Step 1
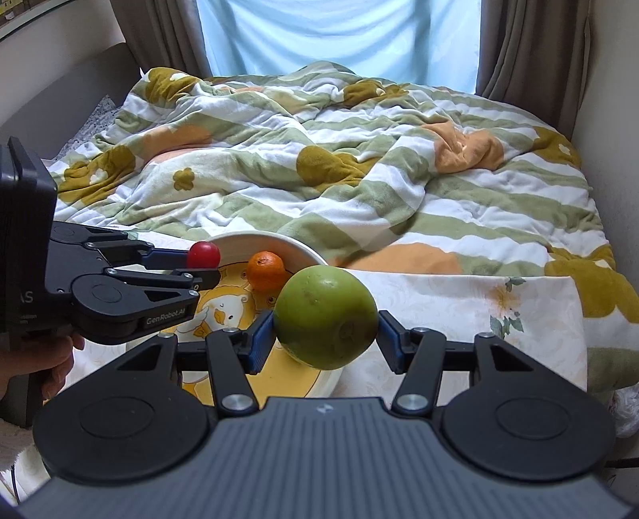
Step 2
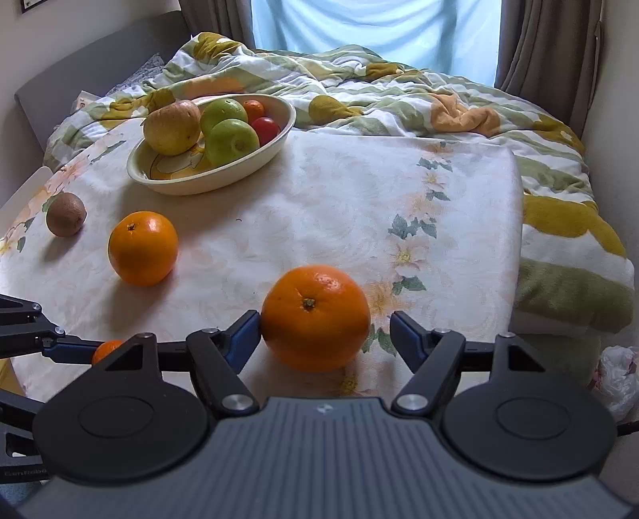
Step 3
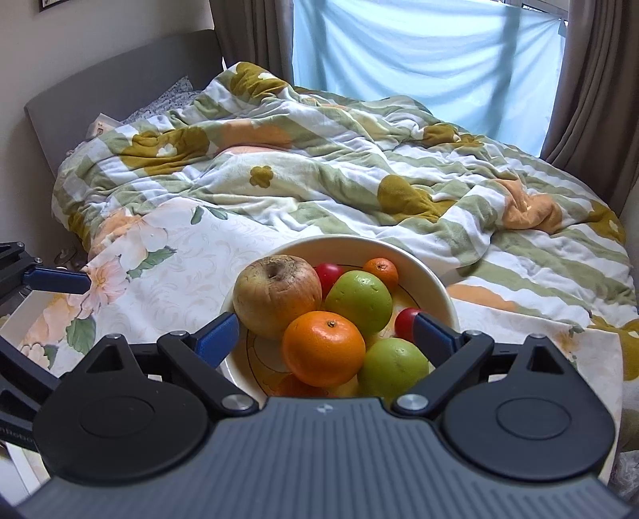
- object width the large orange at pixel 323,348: 5.6 centimetres.
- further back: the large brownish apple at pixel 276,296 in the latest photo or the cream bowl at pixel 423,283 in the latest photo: The cream bowl.
